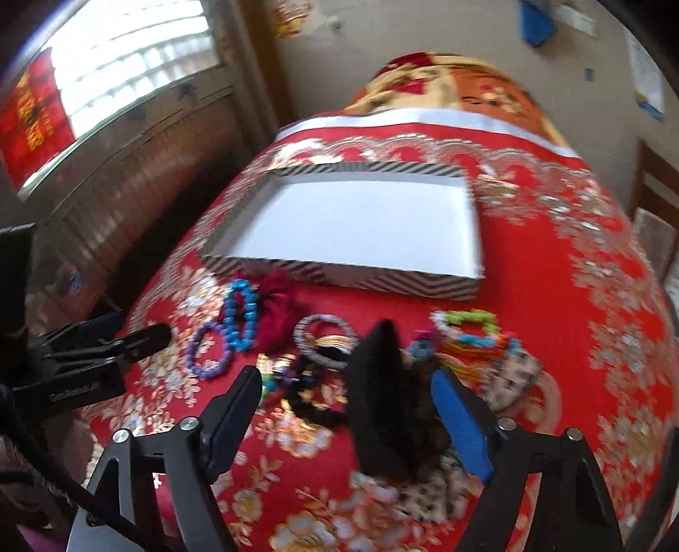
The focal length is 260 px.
Prompt: Which is nearer to the camera, would you say: the point at x=343, y=288 or the black pouch near x=380, y=404?
Response: the black pouch near x=380, y=404

Prompt: Distance of the point at x=556, y=297 from the lens?
Response: roughly 21.3 centimetres

Prompt: Say the depth of the leopard scrunchie near x=429, y=495.
Response: roughly 12.3 centimetres

Prompt: Estimate the true distance between the point at x=325, y=207 and the black pouch near x=380, y=404.
Response: roughly 29.3 centimetres

